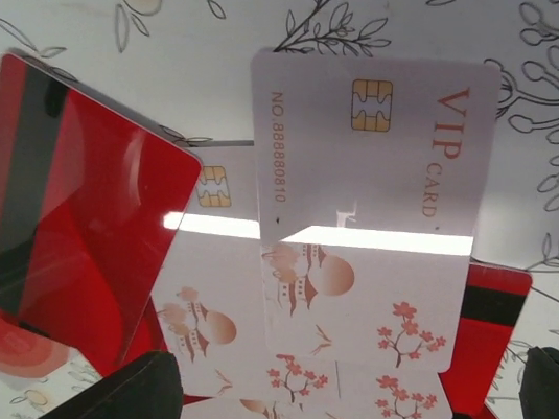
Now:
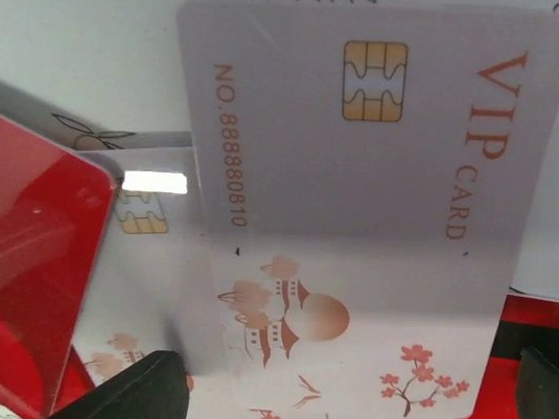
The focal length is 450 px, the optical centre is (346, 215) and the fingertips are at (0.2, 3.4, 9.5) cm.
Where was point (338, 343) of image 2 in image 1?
[346, 298]
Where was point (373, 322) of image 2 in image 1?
[371, 280]
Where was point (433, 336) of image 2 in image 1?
[416, 295]
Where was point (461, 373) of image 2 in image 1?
[439, 329]
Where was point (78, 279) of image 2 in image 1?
[165, 242]
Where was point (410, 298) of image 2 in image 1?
[398, 262]
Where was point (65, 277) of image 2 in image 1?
[154, 240]
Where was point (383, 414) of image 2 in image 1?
[380, 364]
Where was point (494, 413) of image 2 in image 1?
[468, 367]
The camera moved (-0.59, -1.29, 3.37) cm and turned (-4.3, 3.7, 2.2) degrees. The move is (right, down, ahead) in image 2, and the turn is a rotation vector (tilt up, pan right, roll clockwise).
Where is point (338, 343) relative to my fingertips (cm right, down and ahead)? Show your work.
Same point in image 1: (346, 298)
Lens distortion: small
Corrected for the turn = (346, 298) rotated by (4.3, -3.7, -2.2) degrees = (320, 264)
Shift in y = 264 - 343 = -79 px
Pixels from centre = 264 - 215 = 49 px
Depth = (focal length * move down - pixels from centre * move ahead) / shift = (450 * (-1.29) - 49 * 3.37) / (-79) = (-580.5 - 165.13) / (-79) = -745.63 / (-79) = 9.4 cm
Right of the camera = (x - centre x) * depth / focal length = (338 - 346) * 9.4 / 450 = -0.2 cm
Down from the camera = (y - centre y) * depth / focal length = (343 - 215) * 9.4 / 450 = 2.7 cm
From the fingertips = (right, down, depth) - fingertips = (-0.2, 2.7, 9.4) - (0.2, 3.4, 9.5) = (-0.4, -0.7, -0.1) cm
Between the fingers? yes
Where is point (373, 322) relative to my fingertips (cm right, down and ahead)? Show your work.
Same point in image 1: (371, 280)
Lens distortion: small
Corrected for the turn = (371, 280) rotated by (4.3, -3.7, -2.2) degrees = (344, 245)
Shift in y = 245 - 322 = -77 px
Pixels from centre = 245 - 215 = 30 px
Depth = (focal length * move down - pixels from centre * move ahead) / shift = (450 * (-1.29) - 30 * 3.37) / (-77) = (-580.5 - 101.1) / (-77) = -681.6 / (-77) = 8.9 cm
Right of the camera = (x - centre x) * depth / focal length = (373 - 346) * 8.9 / 450 = 0.5 cm
Down from the camera = (y - centre y) * depth / focal length = (322 - 215) * 8.9 / 450 = 2.1 cm
From the fingertips = (right, down, depth) - fingertips = (0.5, 2.1, 8.9) - (0.2, 3.4, 9.5) = (0.3, -1.3, -0.6) cm
Between the fingers? maybe
